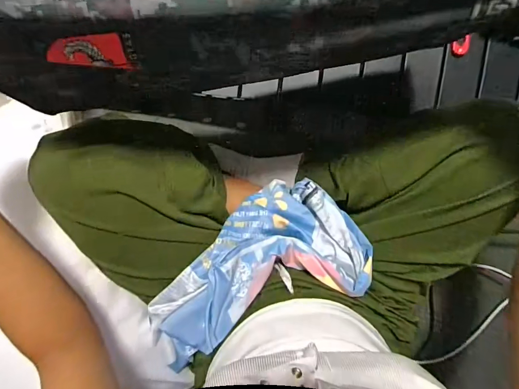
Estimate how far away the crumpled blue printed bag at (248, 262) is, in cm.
51.0
